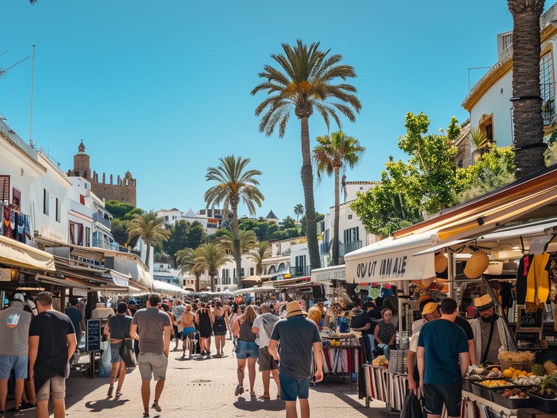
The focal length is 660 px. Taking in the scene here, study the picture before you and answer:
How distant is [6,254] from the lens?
7936 mm

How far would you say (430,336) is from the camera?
23.7 feet

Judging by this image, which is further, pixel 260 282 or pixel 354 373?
pixel 260 282

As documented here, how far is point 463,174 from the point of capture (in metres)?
22.7

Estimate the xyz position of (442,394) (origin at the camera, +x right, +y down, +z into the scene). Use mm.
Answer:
(1770, 2007, 7192)

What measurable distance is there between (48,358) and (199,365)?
33.3 feet

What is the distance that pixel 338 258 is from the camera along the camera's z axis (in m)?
43.9

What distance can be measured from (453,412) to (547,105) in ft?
50.2

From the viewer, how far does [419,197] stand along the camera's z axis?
890 inches

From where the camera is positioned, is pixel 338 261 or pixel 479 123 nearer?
pixel 479 123

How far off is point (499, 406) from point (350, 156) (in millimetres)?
37715

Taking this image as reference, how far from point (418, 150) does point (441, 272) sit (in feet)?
41.5

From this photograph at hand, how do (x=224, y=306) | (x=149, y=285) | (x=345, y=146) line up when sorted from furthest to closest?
(x=345, y=146) > (x=224, y=306) > (x=149, y=285)

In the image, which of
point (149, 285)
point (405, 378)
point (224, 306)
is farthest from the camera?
point (224, 306)

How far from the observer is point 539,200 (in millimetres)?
5319

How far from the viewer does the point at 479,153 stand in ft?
83.7

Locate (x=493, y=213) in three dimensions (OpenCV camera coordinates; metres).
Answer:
(1.91, 0.04, 5.92)

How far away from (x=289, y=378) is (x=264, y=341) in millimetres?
3683

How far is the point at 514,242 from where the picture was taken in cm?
922

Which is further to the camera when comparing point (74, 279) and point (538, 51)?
point (74, 279)

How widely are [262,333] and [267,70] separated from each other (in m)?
22.4

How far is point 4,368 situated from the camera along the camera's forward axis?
9.57 meters

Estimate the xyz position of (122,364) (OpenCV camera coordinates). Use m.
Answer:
(-3.02, 3.01, 12.61)
